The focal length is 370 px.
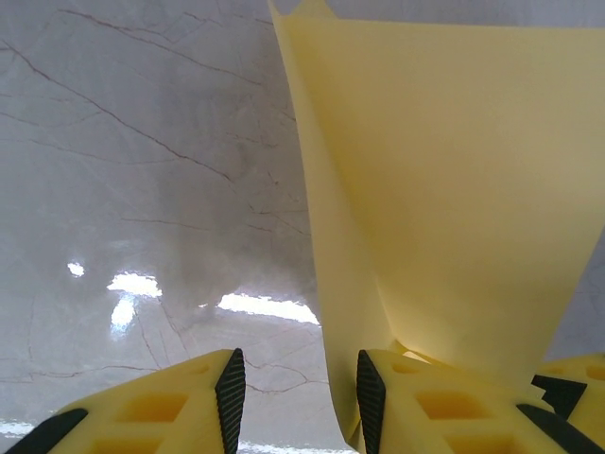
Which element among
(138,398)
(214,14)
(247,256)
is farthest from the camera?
(247,256)

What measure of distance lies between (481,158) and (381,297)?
0.181 feet

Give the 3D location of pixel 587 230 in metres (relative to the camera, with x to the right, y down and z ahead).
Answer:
(0.105, 0.001, 0.133)

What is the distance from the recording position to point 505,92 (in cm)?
11.0

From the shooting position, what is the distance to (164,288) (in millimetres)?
112

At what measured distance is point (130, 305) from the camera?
112 millimetres

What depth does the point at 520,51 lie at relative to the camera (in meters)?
0.108

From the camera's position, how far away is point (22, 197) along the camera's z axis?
3.84 inches

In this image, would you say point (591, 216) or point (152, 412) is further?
point (591, 216)

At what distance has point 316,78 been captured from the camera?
100mm

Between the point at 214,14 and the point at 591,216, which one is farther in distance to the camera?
the point at 591,216

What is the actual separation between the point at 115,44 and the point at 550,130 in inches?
5.08

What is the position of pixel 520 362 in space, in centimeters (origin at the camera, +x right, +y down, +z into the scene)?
(8.8, 5.3, 14.5)

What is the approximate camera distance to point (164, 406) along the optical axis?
7.0 centimetres

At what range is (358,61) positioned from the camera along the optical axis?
99mm

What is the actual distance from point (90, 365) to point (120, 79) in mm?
86

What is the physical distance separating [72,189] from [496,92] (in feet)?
0.407

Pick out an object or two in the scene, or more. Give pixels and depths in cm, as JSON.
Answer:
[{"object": "paper", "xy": [445, 188], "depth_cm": 11.6}]
